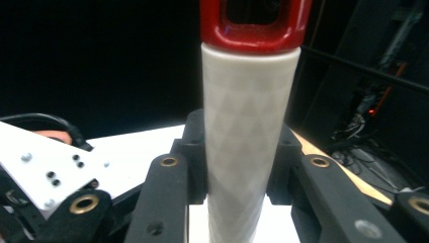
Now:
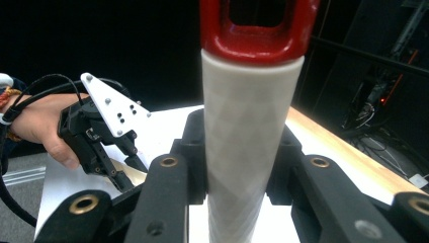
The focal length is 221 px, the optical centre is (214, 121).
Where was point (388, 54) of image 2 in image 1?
[376, 65]
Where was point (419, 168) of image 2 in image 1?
[408, 181]
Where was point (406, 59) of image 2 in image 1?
[393, 71]
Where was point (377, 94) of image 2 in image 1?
[367, 105]
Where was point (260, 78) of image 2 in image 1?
moved
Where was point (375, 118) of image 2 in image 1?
[365, 130]
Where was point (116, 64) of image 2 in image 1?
[95, 71]
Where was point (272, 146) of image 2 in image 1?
on the gripper
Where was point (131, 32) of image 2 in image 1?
[111, 37]
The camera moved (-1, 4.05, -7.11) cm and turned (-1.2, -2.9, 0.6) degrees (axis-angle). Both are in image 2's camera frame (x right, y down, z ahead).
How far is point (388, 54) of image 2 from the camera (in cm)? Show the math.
Same point in image 1: (376, 65)
Lens distortion: small
Corrected for the turn = (376, 65) rotated by (1.2, 2.9, -0.6) degrees = (394, 56)
Shift in x = 394 - 388 = 6 px, too small to triangulate
Estimated depth ≈ 160.5 cm
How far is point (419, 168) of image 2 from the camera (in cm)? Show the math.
Same point in image 1: (408, 181)
Lens distortion: small
Corrected for the turn = (408, 181) rotated by (1.2, 2.9, -0.6) degrees = (428, 177)
Shift in x = 428 - 419 = 9 px, too small to triangulate
Estimated depth ≈ 146.6 cm
